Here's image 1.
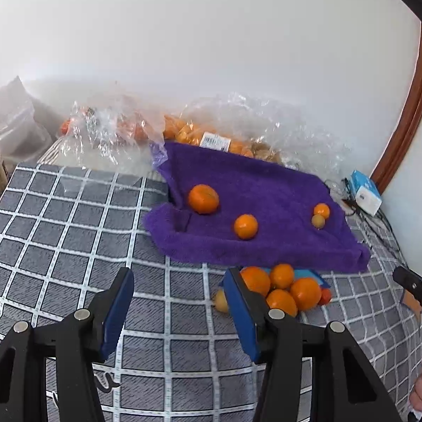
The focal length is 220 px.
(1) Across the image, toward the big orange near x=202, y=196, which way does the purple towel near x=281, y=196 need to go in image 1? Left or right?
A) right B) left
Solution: B
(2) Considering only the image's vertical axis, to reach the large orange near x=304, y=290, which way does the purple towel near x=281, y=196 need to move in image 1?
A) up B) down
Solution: B
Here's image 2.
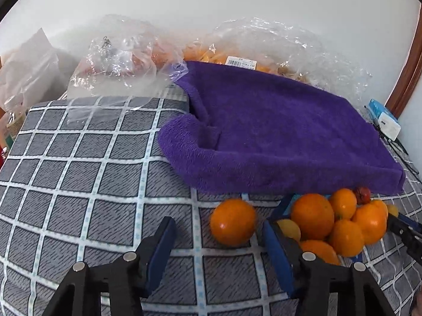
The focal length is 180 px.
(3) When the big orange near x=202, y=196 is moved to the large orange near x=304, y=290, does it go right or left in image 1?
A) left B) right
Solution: B
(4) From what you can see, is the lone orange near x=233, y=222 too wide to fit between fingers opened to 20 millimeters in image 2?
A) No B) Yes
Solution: B
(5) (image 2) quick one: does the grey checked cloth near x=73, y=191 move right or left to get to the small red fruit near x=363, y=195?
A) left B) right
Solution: B
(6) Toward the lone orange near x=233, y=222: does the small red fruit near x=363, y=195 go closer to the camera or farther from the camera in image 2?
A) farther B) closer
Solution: B
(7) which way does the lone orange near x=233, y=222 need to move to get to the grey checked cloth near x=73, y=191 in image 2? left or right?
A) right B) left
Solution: B
